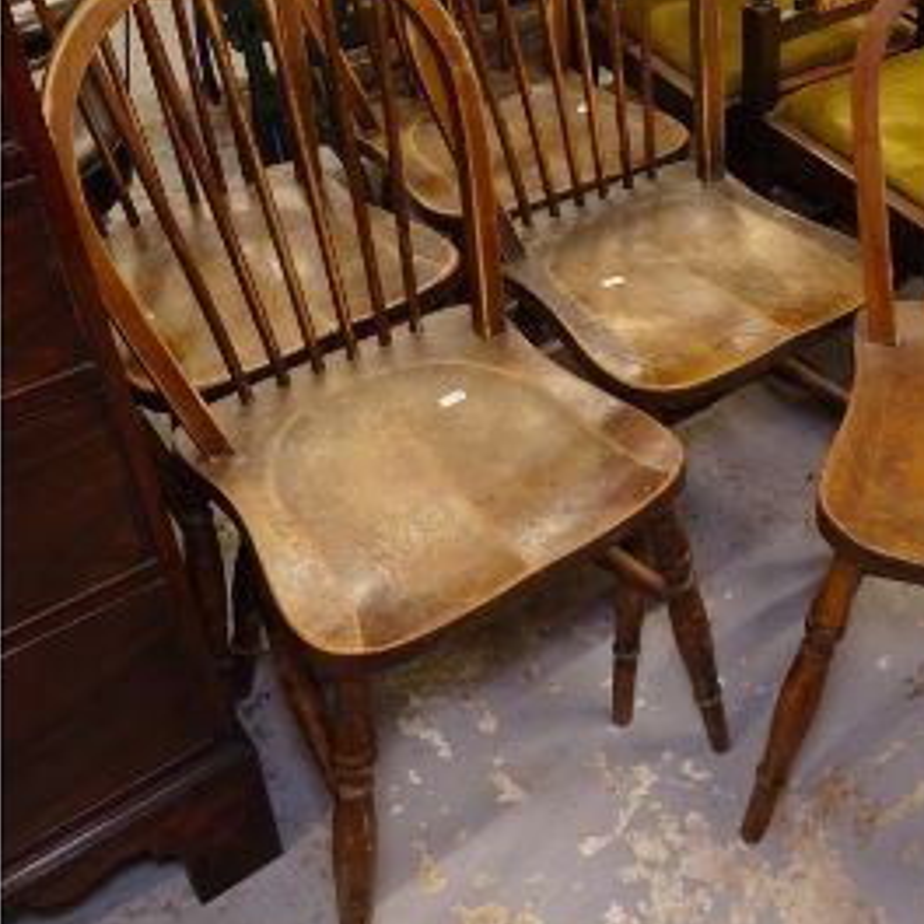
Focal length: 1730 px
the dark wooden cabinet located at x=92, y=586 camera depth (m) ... 1.36
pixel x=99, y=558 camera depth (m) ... 1.35
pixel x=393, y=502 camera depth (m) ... 1.42
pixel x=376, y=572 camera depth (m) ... 1.35
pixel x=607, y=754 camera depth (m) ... 1.66
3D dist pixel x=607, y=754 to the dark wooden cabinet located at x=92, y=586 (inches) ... 21
